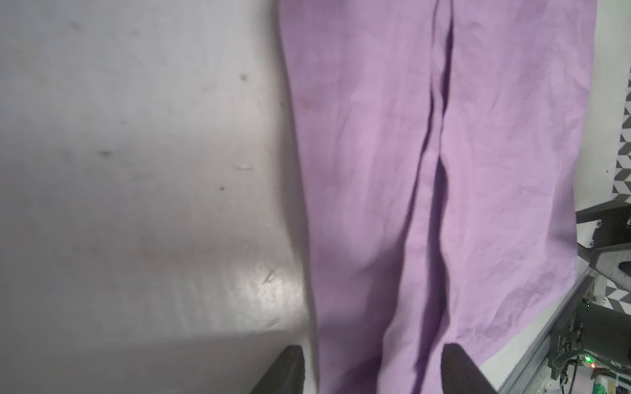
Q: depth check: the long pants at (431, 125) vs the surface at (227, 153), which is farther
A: The long pants at (431, 125) is the more distant one.
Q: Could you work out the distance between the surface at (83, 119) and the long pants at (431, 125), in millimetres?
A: I get 105 mm.
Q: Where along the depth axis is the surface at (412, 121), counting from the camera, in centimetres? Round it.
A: It's about 10 cm away.
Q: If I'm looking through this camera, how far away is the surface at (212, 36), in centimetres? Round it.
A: It's 7 cm away.
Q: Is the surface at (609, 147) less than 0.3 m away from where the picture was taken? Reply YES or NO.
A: NO
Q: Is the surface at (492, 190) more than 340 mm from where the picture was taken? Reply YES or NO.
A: NO
